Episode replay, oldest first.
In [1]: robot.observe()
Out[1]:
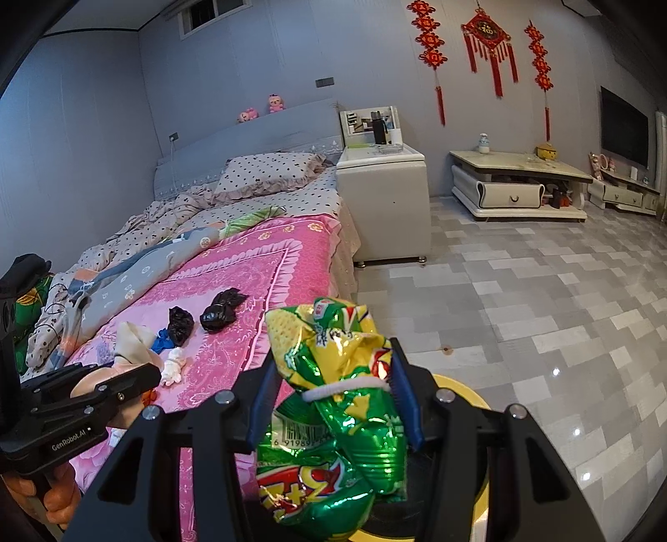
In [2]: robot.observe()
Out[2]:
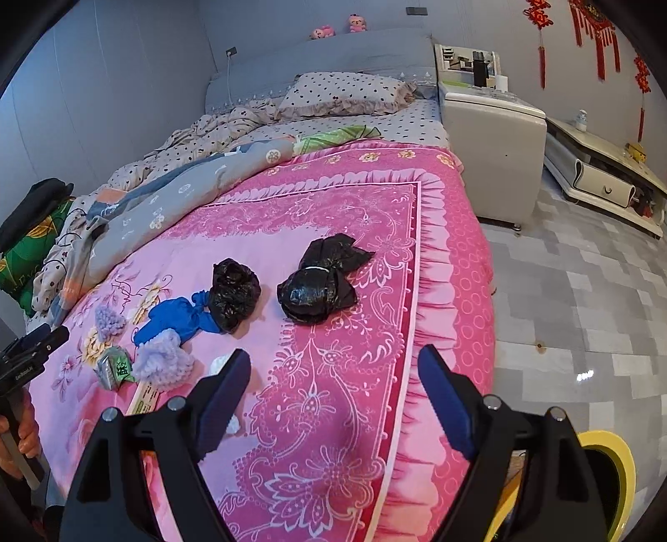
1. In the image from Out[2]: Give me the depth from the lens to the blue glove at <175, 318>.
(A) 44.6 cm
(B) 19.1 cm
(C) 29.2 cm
C
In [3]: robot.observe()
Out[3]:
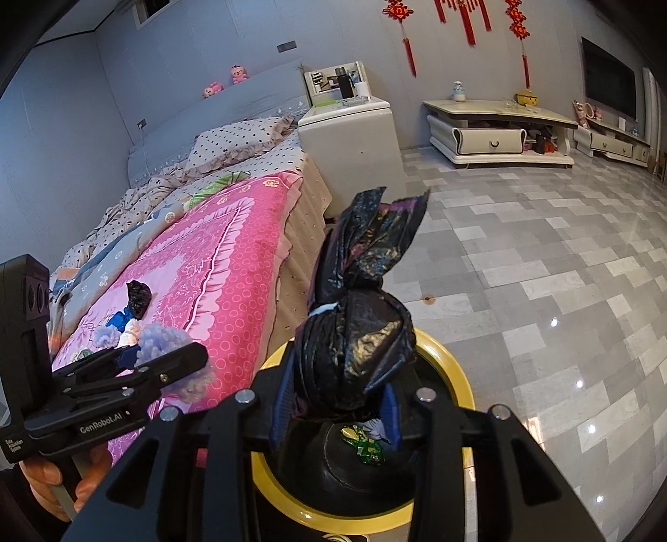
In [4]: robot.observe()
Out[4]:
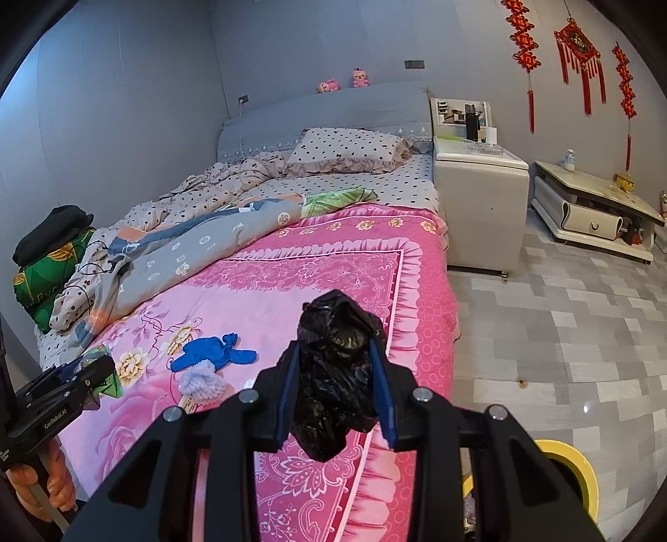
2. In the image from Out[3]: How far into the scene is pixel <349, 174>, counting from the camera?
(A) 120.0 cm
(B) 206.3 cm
A
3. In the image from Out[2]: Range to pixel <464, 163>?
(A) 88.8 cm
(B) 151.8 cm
A
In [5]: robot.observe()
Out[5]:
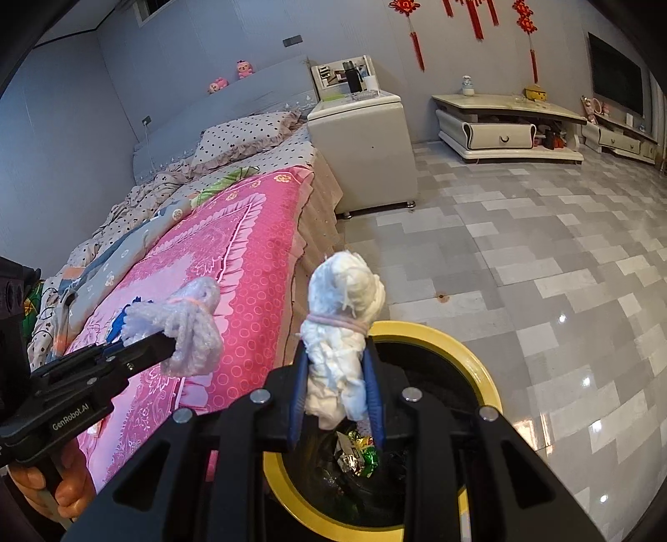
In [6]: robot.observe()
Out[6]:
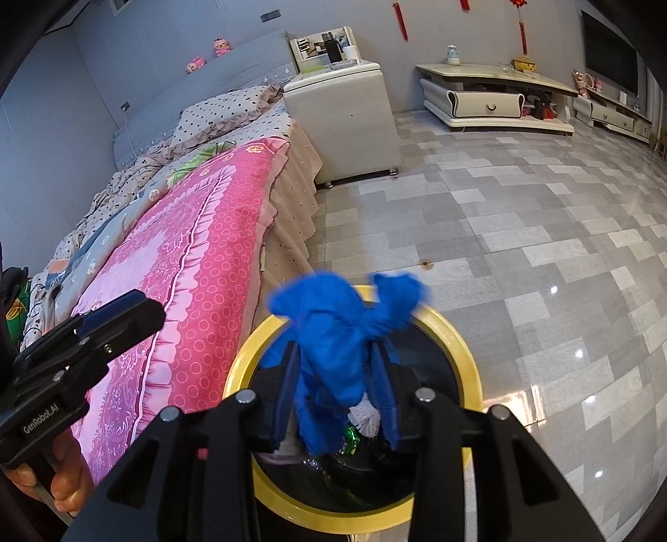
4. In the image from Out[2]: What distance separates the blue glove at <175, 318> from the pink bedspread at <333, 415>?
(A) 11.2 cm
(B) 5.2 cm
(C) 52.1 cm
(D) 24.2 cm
D
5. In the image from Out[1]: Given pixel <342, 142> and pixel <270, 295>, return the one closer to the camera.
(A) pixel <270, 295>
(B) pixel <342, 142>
A
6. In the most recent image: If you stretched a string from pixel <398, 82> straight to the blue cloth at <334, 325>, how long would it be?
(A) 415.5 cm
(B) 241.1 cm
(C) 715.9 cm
B
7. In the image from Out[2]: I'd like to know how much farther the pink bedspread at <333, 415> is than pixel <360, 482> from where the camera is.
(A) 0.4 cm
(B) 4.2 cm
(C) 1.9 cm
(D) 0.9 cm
B
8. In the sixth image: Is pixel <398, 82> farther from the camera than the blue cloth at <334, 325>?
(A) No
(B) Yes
B
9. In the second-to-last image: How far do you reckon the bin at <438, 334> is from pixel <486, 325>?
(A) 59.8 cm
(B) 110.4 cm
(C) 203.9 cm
A
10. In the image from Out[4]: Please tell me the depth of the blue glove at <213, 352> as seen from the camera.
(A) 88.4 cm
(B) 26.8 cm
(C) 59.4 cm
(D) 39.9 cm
D
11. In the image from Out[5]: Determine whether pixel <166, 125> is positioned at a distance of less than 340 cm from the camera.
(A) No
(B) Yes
B
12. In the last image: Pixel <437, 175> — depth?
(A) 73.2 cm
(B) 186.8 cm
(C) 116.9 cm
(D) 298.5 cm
C
